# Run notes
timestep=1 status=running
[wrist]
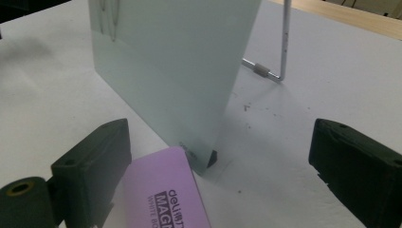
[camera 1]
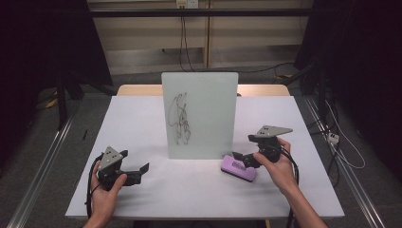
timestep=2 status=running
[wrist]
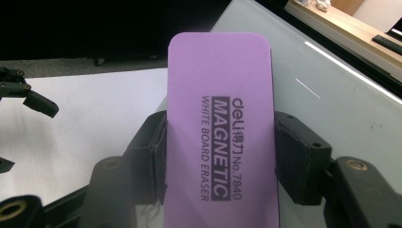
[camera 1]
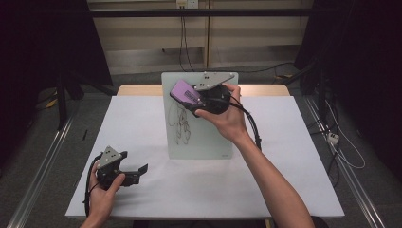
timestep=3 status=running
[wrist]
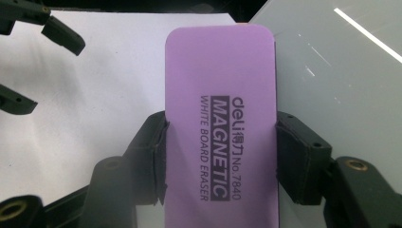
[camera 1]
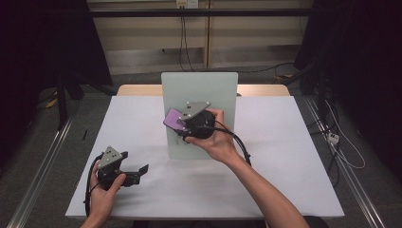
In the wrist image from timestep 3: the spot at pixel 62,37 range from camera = 221 millimeters
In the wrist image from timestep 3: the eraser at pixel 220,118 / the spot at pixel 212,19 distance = 412 millimeters
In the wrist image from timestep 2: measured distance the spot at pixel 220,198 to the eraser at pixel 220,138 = 26 millimeters
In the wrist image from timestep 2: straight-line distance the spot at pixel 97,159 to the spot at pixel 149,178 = 283 millimeters
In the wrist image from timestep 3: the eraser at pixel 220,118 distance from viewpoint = 89 millimeters
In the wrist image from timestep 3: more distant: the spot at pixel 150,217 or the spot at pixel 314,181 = The spot at pixel 150,217
